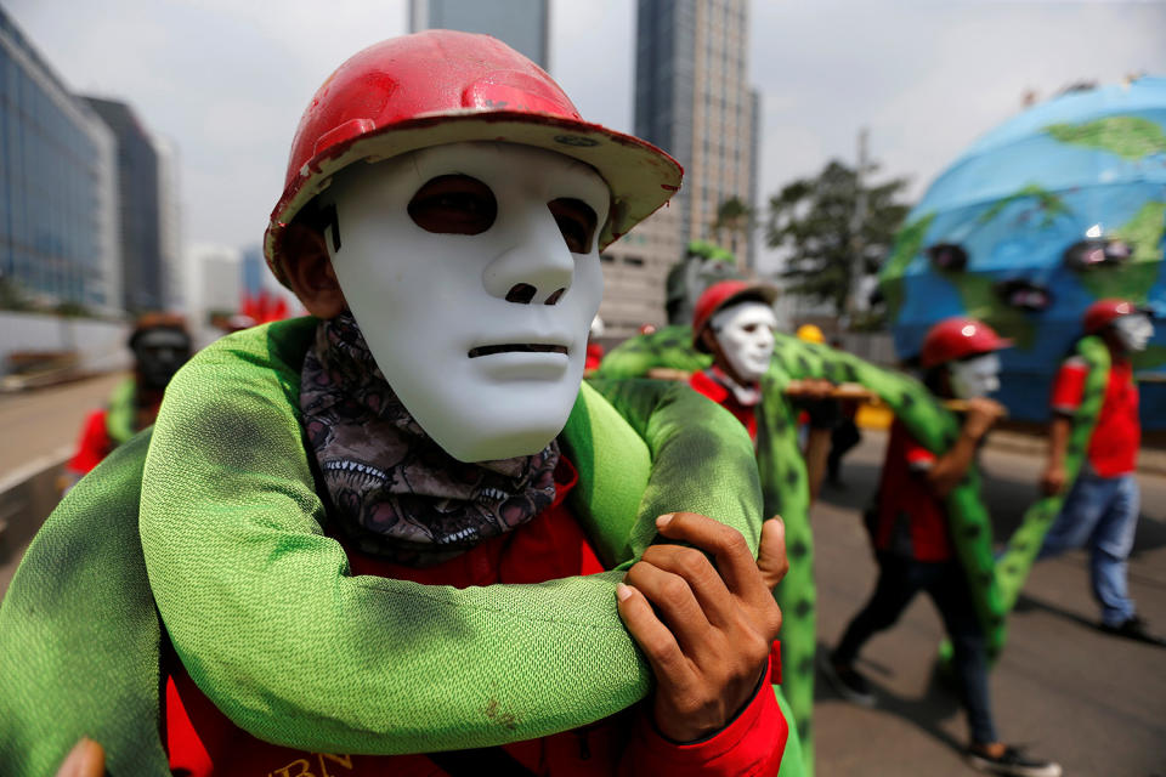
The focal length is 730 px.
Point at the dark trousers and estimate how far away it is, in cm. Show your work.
Position in the image: (951, 613)
Edges: (878, 555), (995, 739)
Size in the image = sqrt((995 - 878)**2 + (739 - 555)**2) = 218 px
Actual size ~ 85.9 cm
Distance from the camera = focal length * actual size / size in the image = 730 * 85.9 / 218 = 287.6 cm
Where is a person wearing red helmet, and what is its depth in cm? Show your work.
Position in the image: (1103, 464)
Edges: (1103, 629), (1105, 299)
Size in the image = sqrt((1105 - 1103)**2 + (629 - 299)**2) = 330 px
Actual size ~ 169.2 cm
Distance from the camera = focal length * actual size / size in the image = 730 * 169.2 / 330 = 374.3 cm
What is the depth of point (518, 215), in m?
1.093
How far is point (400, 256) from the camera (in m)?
1.083
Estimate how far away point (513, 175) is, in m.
1.075
